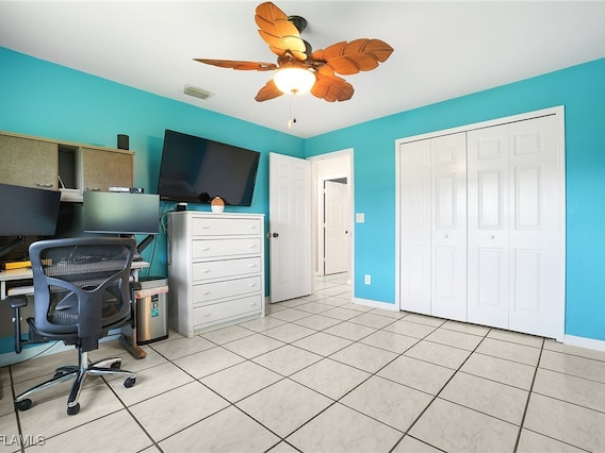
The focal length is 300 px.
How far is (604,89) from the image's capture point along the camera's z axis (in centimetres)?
252

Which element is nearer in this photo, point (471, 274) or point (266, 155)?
point (471, 274)

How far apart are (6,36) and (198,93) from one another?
1.46 metres

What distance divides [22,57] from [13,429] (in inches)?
109

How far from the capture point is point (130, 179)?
293 centimetres

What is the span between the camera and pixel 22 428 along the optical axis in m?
1.68

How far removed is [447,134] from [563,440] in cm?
294

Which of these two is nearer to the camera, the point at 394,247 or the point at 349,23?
the point at 349,23

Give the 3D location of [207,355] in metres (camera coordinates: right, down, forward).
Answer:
(-0.81, 1.10, 2.59)

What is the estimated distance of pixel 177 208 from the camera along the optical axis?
3.37 m

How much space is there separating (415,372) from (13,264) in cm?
310

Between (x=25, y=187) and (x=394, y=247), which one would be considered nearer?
(x=25, y=187)

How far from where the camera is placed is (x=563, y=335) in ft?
8.86

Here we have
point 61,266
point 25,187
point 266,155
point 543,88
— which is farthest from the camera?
point 266,155

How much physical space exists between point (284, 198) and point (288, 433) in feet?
10.7

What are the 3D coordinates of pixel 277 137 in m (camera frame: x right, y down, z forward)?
(-0.37, -1.37, 4.62)

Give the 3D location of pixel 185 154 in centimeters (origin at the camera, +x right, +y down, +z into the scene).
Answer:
(-127, -79, 334)

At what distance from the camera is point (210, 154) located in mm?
3568

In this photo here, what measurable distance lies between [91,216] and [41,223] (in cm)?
32

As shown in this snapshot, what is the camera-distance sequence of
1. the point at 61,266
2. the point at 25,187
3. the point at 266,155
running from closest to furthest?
the point at 61,266, the point at 25,187, the point at 266,155

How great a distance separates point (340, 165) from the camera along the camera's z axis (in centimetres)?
641

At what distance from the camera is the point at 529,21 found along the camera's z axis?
6.89 feet

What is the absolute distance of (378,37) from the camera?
2.31 m
